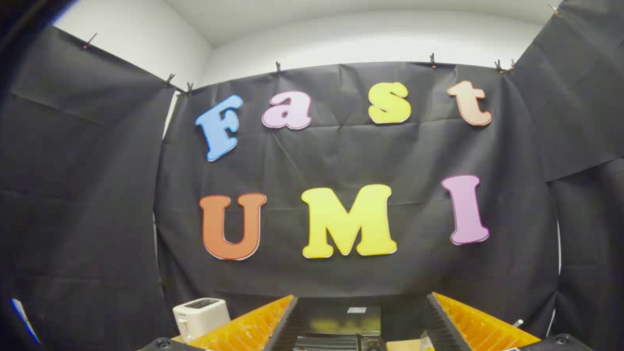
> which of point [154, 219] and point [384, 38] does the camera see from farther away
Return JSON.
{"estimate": "point [384, 38]"}
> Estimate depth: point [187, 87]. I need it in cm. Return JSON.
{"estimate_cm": 128.4}
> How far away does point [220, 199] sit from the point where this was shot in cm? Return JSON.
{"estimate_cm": 103.0}
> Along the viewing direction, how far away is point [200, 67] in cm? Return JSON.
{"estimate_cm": 180.1}
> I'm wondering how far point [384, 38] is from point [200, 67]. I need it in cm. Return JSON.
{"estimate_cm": 147.4}
